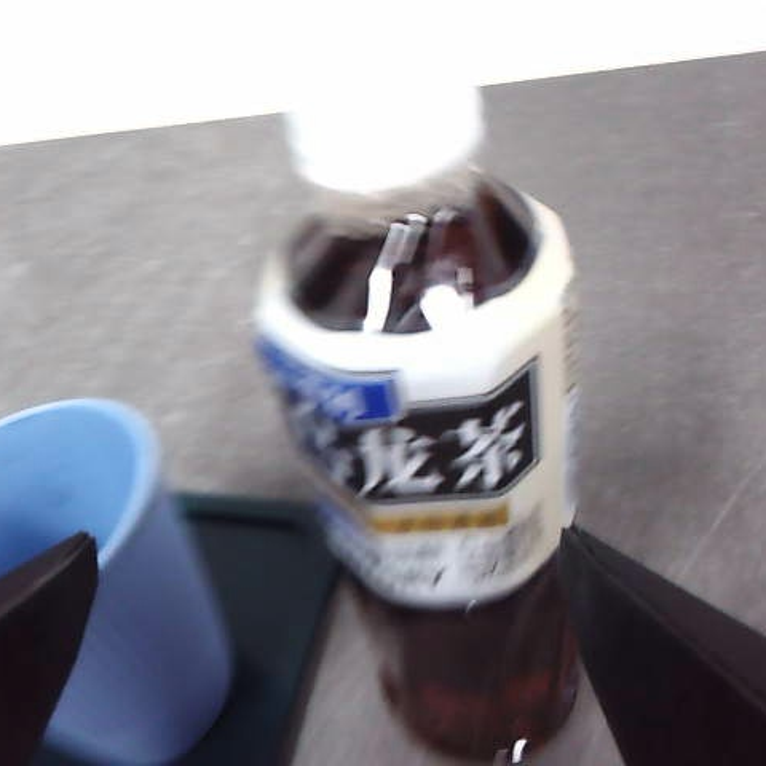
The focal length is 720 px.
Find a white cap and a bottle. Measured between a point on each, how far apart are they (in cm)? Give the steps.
White cap: at (375, 139), depth ≈ 10.5 cm
Bottle: at (415, 315), depth ≈ 12.1 cm
Difference in the image plane ≈ 2.5 cm
Depth difference = 12.1 - 10.5 = 1.6 cm
Straight-line distance = √(difference in the image plane² + depth difference²) = √(2.5² + 1.6²) = 3.0 cm
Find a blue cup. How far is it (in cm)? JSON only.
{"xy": [61, 469], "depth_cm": 23.8}
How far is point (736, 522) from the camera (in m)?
0.264
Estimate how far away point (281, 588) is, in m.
0.281
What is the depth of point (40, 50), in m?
0.632
